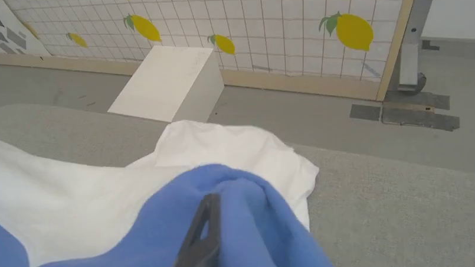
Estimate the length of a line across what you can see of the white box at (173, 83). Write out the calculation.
Physical size: about 29.9 cm
Edges: (129, 82), (223, 86)
Size in pixels = sqrt((223 - 129)^2 + (86 - 82)^2) = 94 px
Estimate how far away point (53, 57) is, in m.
1.235
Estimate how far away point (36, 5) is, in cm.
99.1
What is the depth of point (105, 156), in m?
0.415
